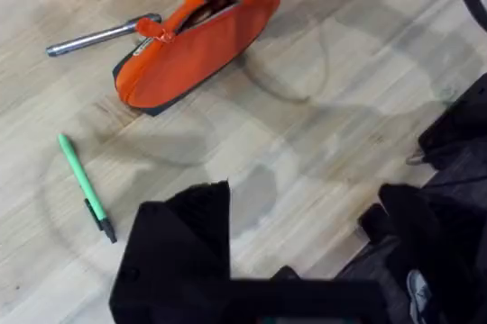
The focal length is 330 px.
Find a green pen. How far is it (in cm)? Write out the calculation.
Position in the image: (85, 185)
Edges: (59, 135), (112, 242)
Span in pixels = sqrt((112 - 59)**2 + (242 - 135)**2) = 119 px
True span ~ 14.4 cm
Distance from the camera = focal length * true span / span in pixels = 330 * 14.4 / 119 = 39.9 cm
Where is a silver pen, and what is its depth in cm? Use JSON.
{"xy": [98, 39], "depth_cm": 40.1}
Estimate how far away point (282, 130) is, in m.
0.475
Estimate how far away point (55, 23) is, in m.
0.394
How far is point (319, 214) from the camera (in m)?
0.492
